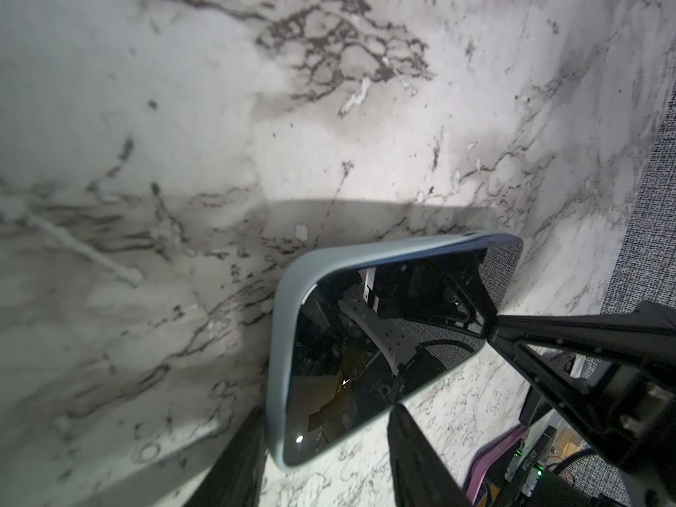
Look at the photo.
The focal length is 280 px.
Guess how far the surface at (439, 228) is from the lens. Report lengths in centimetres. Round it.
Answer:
It's roughly 14 centimetres from the lens.
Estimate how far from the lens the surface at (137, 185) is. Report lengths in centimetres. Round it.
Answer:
About 6 centimetres from the camera.
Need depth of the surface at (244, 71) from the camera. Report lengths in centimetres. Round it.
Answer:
Estimated at 7 centimetres.
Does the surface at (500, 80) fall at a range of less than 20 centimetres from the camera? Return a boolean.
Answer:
True
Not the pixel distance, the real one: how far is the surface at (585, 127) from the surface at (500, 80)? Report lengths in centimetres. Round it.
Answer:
15 centimetres or so.
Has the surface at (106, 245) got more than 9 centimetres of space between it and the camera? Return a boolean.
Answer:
False
